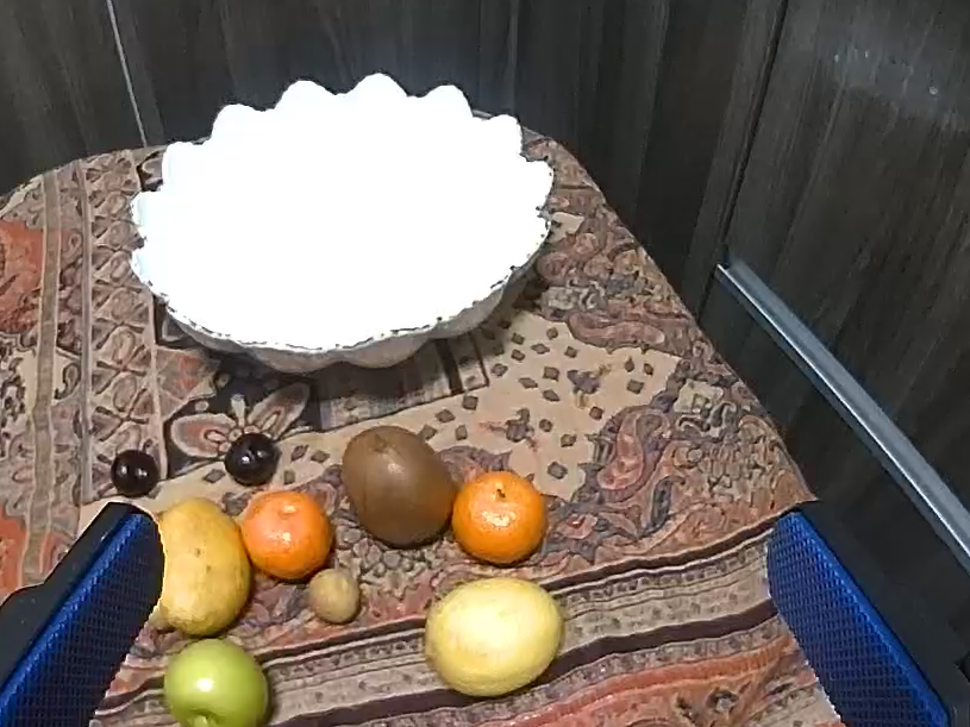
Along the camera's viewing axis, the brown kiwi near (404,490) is 34 centimeters out.
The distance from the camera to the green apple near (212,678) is 27 centimeters.
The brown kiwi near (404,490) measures 5 centimeters across.
